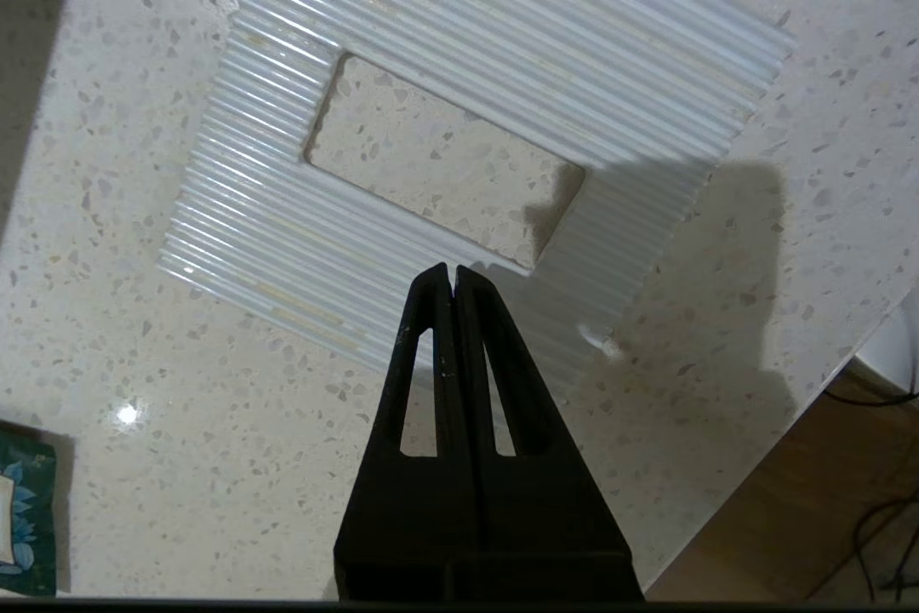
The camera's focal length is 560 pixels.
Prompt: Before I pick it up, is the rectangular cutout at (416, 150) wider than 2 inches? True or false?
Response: false

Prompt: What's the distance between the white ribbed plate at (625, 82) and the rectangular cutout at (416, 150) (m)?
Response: 0.055 metres

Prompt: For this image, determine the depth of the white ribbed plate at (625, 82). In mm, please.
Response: 140 millimetres

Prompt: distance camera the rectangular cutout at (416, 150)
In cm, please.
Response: 14.8 centimetres

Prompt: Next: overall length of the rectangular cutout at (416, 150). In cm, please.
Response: 6.9 centimetres

